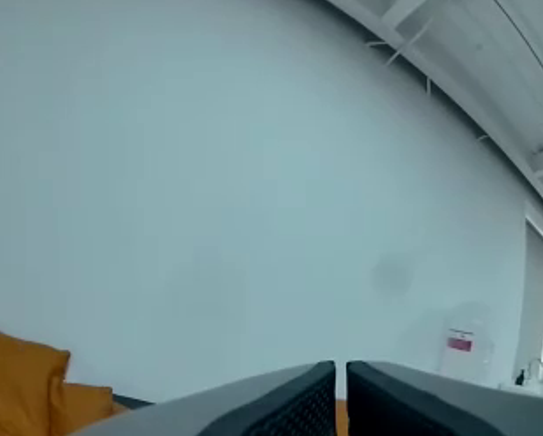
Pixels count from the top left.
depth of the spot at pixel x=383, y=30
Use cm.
124.4 centimeters

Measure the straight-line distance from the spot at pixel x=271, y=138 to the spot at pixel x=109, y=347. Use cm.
95.1 centimeters

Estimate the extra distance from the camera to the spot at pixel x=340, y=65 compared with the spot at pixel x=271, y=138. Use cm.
19.7 centimeters

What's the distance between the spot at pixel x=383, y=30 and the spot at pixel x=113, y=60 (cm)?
134.1 centimeters

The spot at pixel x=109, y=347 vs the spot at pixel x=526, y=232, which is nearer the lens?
the spot at pixel x=109, y=347

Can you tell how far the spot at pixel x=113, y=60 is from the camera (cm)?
91.5 centimeters

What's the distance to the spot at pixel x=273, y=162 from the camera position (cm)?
106.6 centimeters

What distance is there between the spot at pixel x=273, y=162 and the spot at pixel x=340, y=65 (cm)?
71.2 centimeters

